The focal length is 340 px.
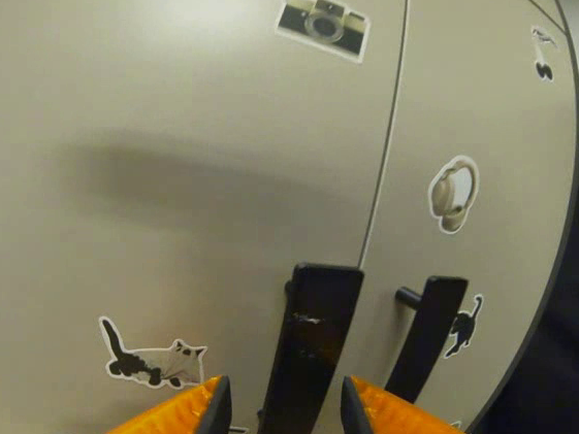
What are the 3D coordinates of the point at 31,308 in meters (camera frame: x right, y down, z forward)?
(-0.120, 0.046, 0.113)

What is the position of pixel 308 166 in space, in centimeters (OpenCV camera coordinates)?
(0.8, -2.6, 14.6)

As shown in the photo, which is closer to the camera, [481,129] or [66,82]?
[66,82]

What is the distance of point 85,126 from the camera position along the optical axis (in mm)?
109

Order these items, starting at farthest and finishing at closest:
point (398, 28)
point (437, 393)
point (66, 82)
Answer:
point (437, 393), point (398, 28), point (66, 82)

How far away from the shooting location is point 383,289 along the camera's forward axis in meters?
0.18

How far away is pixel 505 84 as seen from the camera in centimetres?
18.1

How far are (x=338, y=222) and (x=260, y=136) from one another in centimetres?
5.9

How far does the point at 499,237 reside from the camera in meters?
0.21

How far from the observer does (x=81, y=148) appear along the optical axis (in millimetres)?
110

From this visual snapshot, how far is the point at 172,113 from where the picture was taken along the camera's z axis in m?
0.12

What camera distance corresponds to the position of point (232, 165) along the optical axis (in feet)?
0.44

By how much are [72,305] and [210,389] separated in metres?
0.07

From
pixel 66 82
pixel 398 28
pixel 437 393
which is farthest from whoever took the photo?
pixel 437 393

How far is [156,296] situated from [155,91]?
0.10 m

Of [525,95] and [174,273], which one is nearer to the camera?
[174,273]

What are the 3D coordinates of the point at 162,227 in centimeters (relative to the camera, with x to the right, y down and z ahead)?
(-5.2, 0.4, 12.9)

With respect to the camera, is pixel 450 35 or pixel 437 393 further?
pixel 437 393

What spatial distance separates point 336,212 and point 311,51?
0.290 ft

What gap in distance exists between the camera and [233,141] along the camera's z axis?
132mm

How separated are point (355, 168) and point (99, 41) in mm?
134

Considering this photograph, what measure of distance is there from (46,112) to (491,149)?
0.25 metres

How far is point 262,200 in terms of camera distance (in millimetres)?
142
